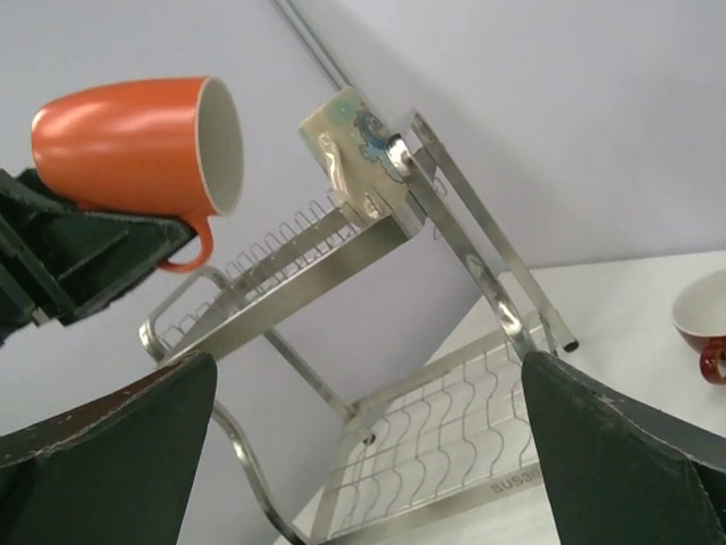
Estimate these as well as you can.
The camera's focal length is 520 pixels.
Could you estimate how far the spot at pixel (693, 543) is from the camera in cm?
6.8 cm
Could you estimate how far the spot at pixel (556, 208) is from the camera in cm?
87.6 cm
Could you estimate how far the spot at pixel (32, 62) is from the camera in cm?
78.8 cm
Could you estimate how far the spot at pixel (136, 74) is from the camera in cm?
85.2 cm
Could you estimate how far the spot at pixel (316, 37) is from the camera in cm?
98.9 cm
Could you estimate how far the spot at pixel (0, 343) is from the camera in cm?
36.0 cm
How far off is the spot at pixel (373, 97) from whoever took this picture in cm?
101.0 cm
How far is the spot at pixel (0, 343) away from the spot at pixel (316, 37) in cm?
81.4 cm
